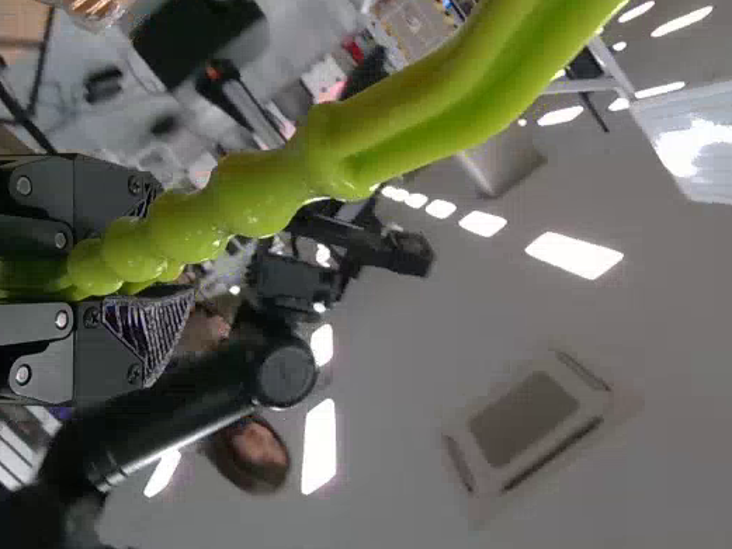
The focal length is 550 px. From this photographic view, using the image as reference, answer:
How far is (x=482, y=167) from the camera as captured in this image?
585.6cm

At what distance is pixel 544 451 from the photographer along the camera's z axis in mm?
2559

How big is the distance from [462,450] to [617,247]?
169.9cm

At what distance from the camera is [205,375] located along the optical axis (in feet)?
1.785

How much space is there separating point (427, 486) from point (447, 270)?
8.200ft

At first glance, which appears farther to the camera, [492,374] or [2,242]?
[492,374]

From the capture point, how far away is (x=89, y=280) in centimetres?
12.5

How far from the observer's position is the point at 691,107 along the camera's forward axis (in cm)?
71.4

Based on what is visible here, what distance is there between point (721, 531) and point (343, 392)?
2972 mm

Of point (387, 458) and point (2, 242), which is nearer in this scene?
point (2, 242)

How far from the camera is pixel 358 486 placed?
328.3 centimetres

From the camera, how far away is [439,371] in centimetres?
376.0

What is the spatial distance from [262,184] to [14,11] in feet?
6.681

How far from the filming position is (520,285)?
13.086 feet

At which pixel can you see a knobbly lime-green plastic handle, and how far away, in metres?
[249, 200], 0.099 metres

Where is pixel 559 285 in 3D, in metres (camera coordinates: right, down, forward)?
(1.294, 0.076, 3.657)

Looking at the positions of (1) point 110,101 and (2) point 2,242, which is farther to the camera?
(1) point 110,101

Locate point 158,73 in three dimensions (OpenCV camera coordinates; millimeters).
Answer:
(-1002, -970, 2670)
